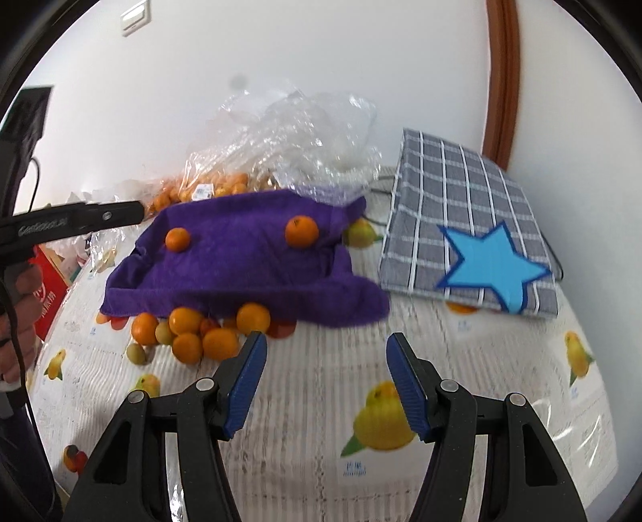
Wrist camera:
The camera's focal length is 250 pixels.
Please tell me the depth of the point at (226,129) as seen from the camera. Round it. 41cm.
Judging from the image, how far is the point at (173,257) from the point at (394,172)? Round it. 43cm.
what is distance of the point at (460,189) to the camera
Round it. 33cm.
